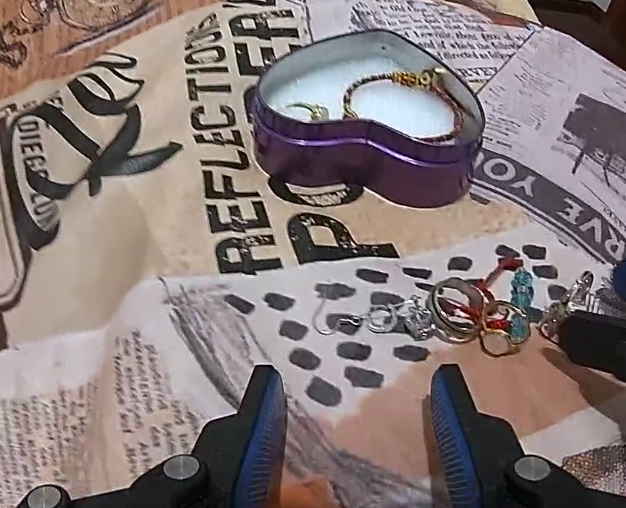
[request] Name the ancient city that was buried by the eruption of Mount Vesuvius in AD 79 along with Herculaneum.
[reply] The city of Pompeii was buried along with Herculaneum.
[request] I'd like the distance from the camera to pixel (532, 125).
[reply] 239 mm
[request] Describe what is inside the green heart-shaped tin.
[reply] The heart-shaped tin is purple, not green, and it holds gold-coloured jewelry on a white lining.
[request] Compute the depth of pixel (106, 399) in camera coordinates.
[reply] 128 mm
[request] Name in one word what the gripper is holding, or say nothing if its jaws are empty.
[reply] Nothing
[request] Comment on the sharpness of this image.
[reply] The image is somewhat soft and grainy, with fine details a little blurred.
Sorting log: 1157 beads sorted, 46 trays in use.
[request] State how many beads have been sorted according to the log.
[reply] 1157 beads
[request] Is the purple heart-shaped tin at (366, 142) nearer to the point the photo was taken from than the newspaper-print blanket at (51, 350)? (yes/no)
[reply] no
